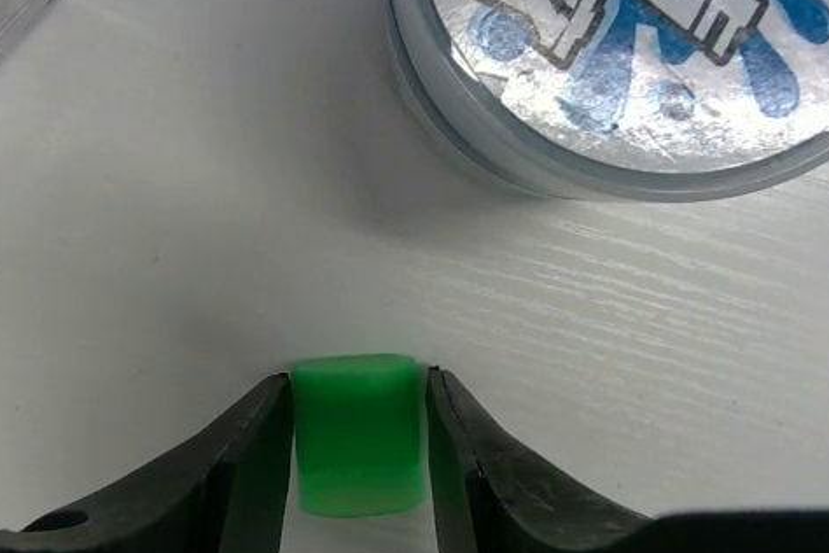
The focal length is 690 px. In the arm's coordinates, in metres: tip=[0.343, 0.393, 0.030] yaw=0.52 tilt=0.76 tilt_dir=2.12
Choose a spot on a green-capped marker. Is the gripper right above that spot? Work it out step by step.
Green-capped marker: pixel (357, 405)
Where the gripper would land: (358, 390)
Error right in the image ≈ 0.001 m
Error up in the image ≈ -0.003 m
Image right, in the arm's axes = (cos(yaw), sin(yaw)) = (cos(0.52), sin(0.52)) = (0.868, 0.497)
Image up, in the arm's axes = (-sin(yaw), cos(yaw)) = (-0.497, 0.868)
Move = error right × image right + error up × image up = 0.001 × (0.868, 0.497) + (-0.003) × (-0.497, 0.868) = (0.002, -0.002) m
Goal = tip + move = (0.343, 0.393) + (0.002, -0.002) = (0.345, 0.391) m
Length of the move = √(0.002² + (-0.002)²) = 0.003 m
Lined up (within 0.02 m)? 0.003 < 0.02, so yes
